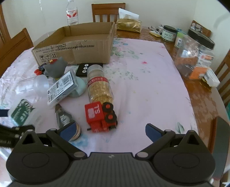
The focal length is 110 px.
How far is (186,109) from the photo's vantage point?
7.99 inches

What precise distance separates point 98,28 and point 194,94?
1.495 feet

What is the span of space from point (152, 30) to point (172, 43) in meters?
0.182

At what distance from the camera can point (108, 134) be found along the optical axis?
0.179 meters

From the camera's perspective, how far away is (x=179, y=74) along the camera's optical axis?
0.274m

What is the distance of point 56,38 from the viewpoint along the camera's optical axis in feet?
1.212

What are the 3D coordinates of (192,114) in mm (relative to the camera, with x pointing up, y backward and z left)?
(-38, -193, -189)

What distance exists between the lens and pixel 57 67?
213mm

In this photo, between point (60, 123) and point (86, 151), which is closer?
point (86, 151)

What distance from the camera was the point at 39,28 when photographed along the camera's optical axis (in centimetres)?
106.4

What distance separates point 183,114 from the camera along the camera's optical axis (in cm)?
19.4

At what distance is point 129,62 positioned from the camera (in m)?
0.303

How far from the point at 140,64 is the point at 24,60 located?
0.505 m

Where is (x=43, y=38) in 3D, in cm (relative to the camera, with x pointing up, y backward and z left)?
(41.5, -54.1, 46.7)

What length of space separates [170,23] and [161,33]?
3.248 ft

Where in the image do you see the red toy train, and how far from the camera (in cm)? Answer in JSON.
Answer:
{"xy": [100, 116], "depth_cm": 17.0}

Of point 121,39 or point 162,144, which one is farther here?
point 121,39

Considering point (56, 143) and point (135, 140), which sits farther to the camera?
point (135, 140)
